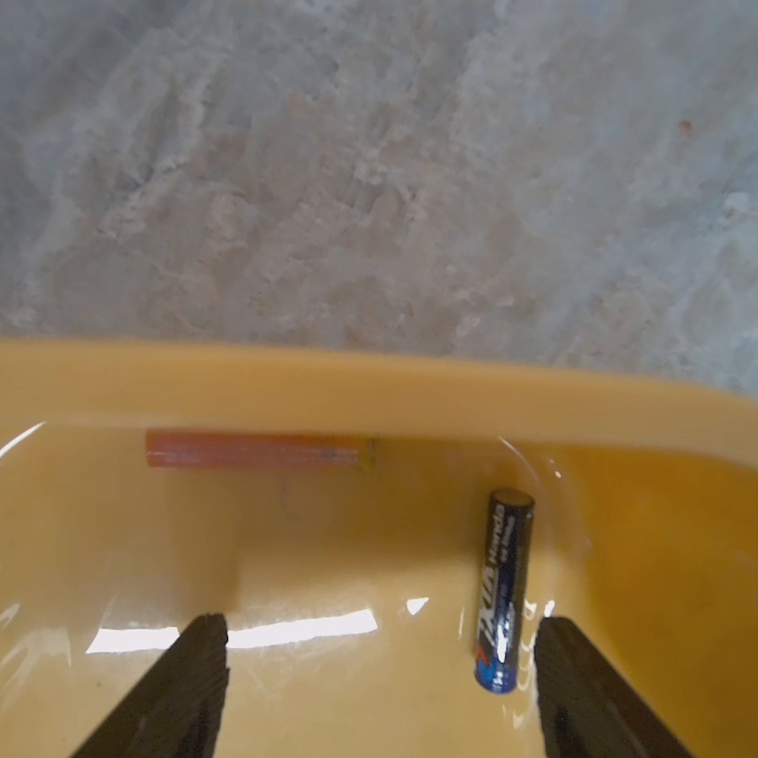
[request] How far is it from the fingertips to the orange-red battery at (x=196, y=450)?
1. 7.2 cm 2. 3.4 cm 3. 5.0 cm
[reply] 3. 5.0 cm
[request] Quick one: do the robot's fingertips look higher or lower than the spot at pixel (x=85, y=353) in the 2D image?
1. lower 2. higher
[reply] 1. lower
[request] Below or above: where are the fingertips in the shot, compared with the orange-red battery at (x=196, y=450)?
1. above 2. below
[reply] 2. below
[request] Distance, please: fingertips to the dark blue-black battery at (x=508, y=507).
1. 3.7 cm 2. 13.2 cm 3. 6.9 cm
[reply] 1. 3.7 cm
